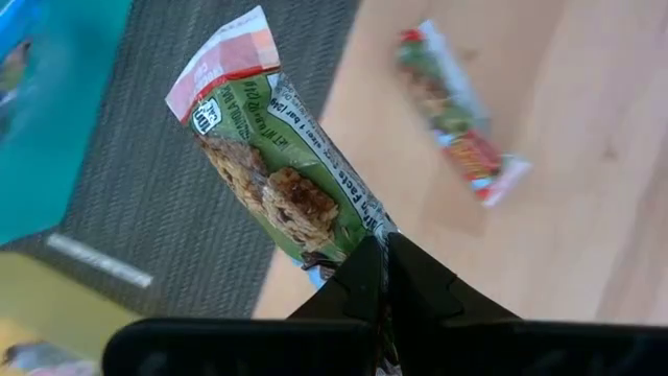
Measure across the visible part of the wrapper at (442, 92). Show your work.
Physical size ≈ 15.1 cm
Edges: (403, 34), (508, 190)
Size in the image = √((508 − 403)² + (190 − 34)²) = 188 px
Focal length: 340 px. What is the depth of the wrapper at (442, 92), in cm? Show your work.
Distance from the camera = focal length × physical size ÷ size in the image = 340 × 15.1 ÷ 188 = 27.3 cm
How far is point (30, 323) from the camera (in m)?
0.288
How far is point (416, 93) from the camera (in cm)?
27.2
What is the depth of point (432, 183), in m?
0.270
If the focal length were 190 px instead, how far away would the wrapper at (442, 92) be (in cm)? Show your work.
Distance from the camera = focal length × physical size ÷ size in the image = 190 × 15.1 ÷ 188 = 15.3 cm
